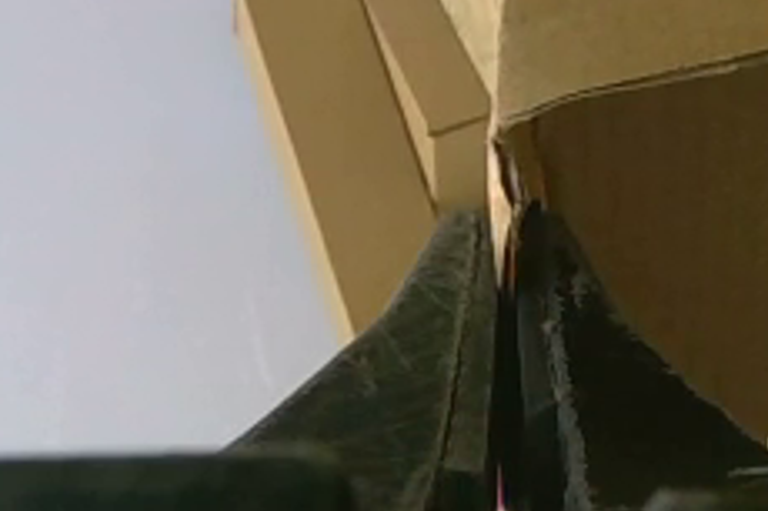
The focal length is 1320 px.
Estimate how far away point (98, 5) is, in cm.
84.4
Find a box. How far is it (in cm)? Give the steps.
Pixel: (315, 65)
Endpoints: (279, 159), (399, 119)
Size in the image = sqrt((399 - 279)^2 + (159 - 119)^2) = 126 px
True size ≈ 5.5 cm
Distance from the camera = focal length * true size / size in the image = 1320 * 5.5 / 126 = 57.6 cm
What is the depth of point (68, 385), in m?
0.748
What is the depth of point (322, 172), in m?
0.571
